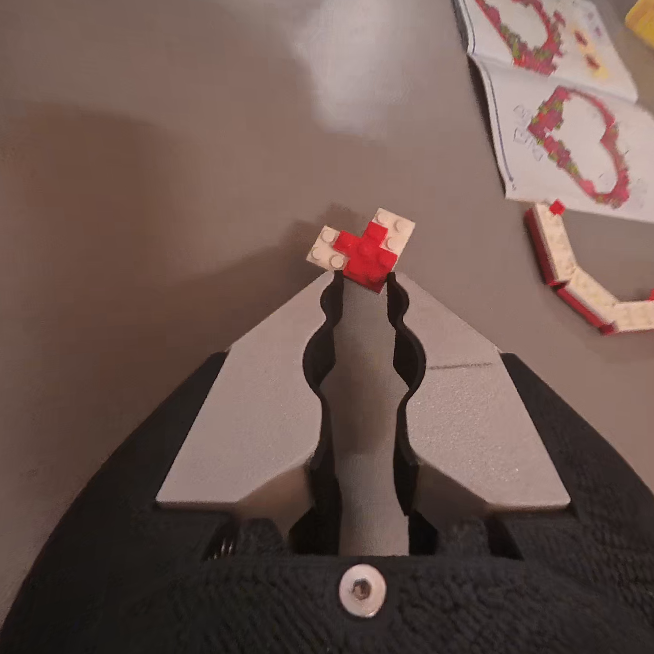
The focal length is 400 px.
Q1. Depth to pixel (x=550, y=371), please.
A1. Pixel (x=550, y=371) sits about 7.8 inches away.

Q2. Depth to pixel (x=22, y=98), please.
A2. Pixel (x=22, y=98) sits about 6.8 inches away.

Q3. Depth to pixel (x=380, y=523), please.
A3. Pixel (x=380, y=523) sits about 6.1 inches away.

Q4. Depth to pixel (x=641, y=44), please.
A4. Pixel (x=641, y=44) sits about 14.0 inches away.

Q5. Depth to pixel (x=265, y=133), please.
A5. Pixel (x=265, y=133) sits about 7.9 inches away.

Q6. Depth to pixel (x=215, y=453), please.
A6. Pixel (x=215, y=453) sits about 3.0 inches away.

